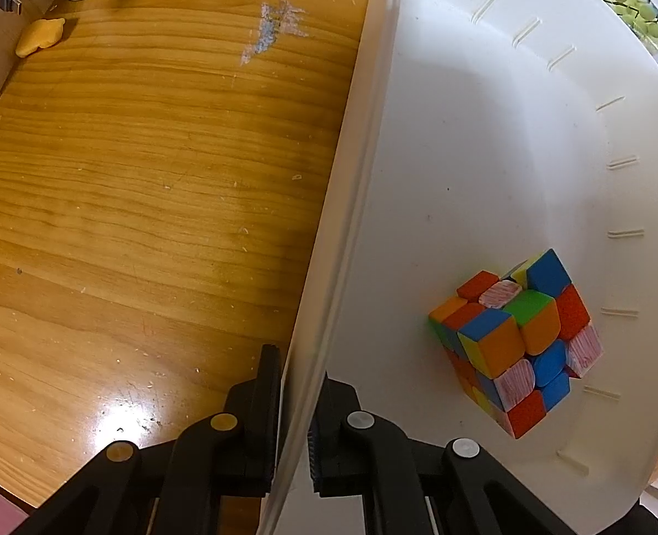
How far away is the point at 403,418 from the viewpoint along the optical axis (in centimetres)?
18.2

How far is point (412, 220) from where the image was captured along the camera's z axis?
0.643 ft

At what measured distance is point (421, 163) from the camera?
0.650 ft

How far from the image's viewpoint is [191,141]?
0.181 m

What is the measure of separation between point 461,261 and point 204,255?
15.4 cm

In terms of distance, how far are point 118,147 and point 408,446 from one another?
215mm

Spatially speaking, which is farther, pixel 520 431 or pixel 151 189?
pixel 151 189

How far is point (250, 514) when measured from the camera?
0.182 m

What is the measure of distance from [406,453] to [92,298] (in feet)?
0.624

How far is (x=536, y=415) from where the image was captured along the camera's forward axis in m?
0.124

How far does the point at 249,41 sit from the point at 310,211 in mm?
129

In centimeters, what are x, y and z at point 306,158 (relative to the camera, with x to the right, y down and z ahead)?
(-1.3, -6.5, 19.5)

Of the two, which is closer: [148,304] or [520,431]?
[520,431]

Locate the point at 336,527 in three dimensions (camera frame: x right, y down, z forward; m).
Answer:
(0.010, 0.169, 0.173)

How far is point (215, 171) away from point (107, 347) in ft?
0.410

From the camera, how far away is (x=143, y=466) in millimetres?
56

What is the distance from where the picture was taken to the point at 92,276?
167 mm

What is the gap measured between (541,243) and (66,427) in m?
0.340

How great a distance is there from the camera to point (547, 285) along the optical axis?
13.8 cm

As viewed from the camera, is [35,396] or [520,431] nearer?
[520,431]

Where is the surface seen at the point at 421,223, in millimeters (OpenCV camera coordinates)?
(56, -26, 197)
